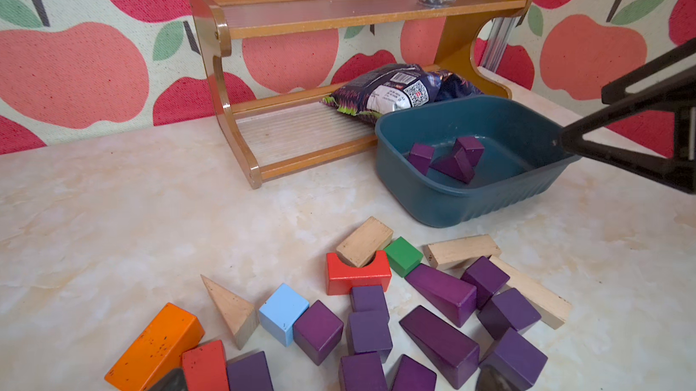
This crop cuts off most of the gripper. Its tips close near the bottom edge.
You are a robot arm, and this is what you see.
would 6.4 inches of forward travel leave the gripper short of the light blue block located at (286, 305)
no
How far must the jaws travel forward to reach the level of the red block located at (346, 277) (inches)? Roughly is fine. Number only.
6
How far does the barcode located at (402, 77) sit from the gripper fingertips (inches)? Roughly is fine. Number only.
17
